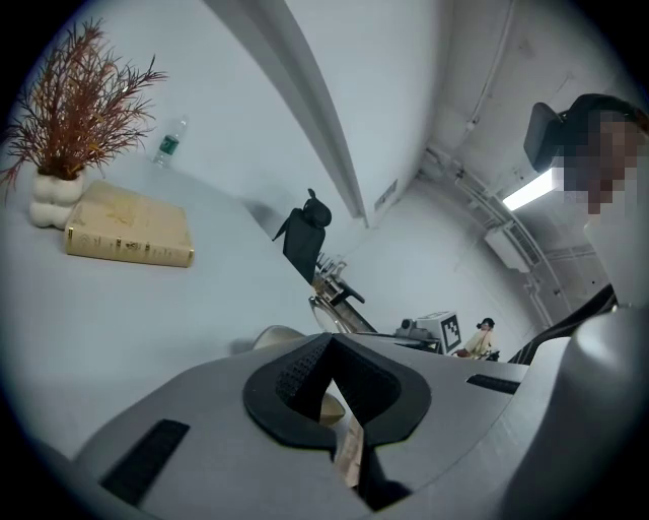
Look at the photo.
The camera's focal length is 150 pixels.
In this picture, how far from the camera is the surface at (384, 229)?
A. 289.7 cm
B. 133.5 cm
A. 289.7 cm
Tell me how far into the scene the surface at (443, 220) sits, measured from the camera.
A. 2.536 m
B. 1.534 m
A. 2.536 m
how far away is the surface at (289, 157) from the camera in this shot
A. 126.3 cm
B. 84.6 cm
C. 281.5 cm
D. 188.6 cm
B. 84.6 cm
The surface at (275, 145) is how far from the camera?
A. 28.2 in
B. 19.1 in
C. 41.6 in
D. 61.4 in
A. 28.2 in
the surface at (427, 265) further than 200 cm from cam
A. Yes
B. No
A. Yes
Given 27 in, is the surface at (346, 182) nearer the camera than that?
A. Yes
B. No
B. No
